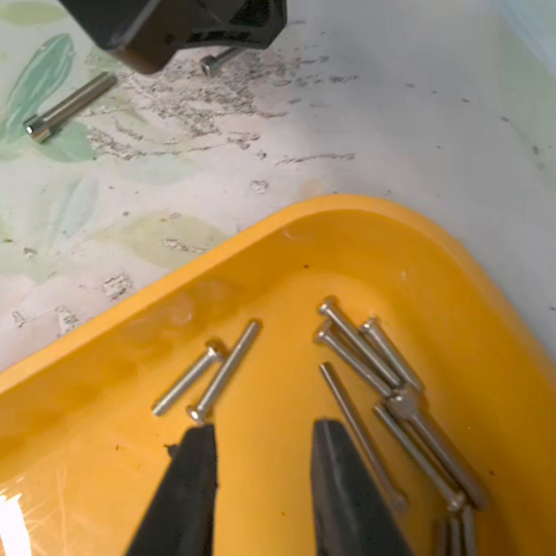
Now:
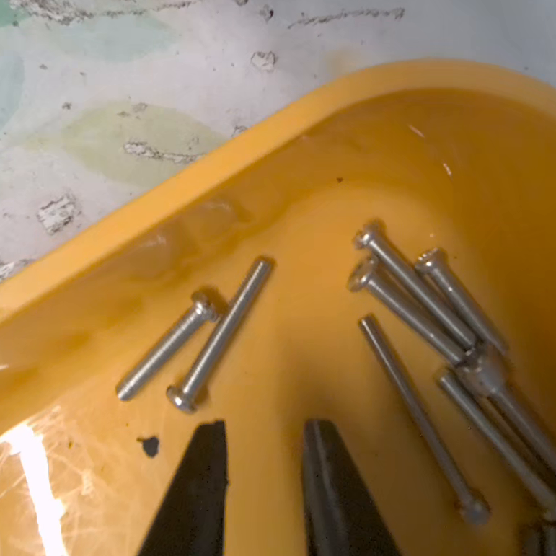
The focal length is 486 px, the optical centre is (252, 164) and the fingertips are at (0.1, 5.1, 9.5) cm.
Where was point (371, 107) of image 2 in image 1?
[320, 218]
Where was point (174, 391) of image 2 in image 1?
[192, 409]
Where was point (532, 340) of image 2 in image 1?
[438, 384]
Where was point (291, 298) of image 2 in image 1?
[273, 348]
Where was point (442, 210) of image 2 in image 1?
[377, 292]
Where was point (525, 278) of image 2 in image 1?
[428, 335]
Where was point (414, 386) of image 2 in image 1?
[357, 413]
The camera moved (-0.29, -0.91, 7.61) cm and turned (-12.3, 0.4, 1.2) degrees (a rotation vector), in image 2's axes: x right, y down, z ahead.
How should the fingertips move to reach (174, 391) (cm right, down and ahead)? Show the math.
Match in image 1: (192, 409)
Lens distortion: small
Corrected for the turn = (192, 409) rotated by (12.3, -0.4, -1.2) degrees = (197, 291)
Shift in y = 291 − 391 = -100 px
Pixels from centre = 291 − 164 = 127 px
Depth = (focal length × move down − pixels from centre × move ahead) ÷ shift = (486 × (-0.91) − 127 × 7.61) ÷ (-100) = (-442.26 − 966.47) ÷ (-100) = -1408.73 ÷ (-100) = 14.1 cm
Right of the camera ≈ -2.3 cm
Down from the camera ≈ 6.1 cm
From the fingertips = (right, down, depth) − fingertips = (-2.3, 6.1, 14.1) − (0.1, 5.1, 9.5) = (-2.4, 1.0, 4.6) cm
Between the fingers? no
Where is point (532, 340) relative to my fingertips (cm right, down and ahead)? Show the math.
Match in image 1: (438, 384)
Lens distortion: small
Corrected for the turn = (438, 384) rotated by (12.3, -0.4, -1.2) degrees = (425, 264)
Shift in x = 425 − 532 = -107 px
Pixels from centre = 425 − 252 = 173 px
Depth = (focal length × move right − pixels from centre × move ahead) ÷ shift = (486 × (-0.29) − 173 × 7.61) ÷ (-107) = (-140.94 − 1316.53) ÷ (-107) = -1457.47 ÷ (-107) = 13.6 cm
Right of the camera ≈ 7.8 cm
Down from the camera ≈ 4.6 cm
From the fingertips = (right, down, depth) − fingertips = (7.8, 4.6, 13.6) − (0.1, 5.1, 9.5) = (7.7, -0.5, 4.1) cm
Between the fingers? no
